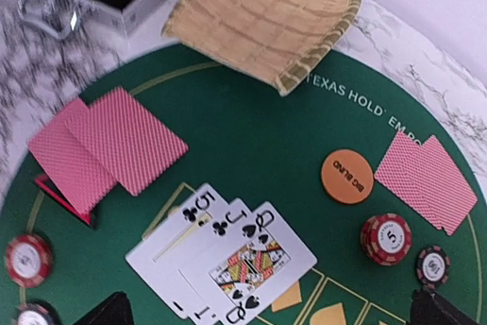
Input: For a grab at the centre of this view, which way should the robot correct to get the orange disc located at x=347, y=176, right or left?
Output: right
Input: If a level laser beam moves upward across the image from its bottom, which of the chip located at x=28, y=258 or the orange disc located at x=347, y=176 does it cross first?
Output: the chip
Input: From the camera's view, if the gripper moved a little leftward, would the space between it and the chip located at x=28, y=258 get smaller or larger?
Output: smaller
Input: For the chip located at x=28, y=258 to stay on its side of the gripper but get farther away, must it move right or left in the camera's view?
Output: left
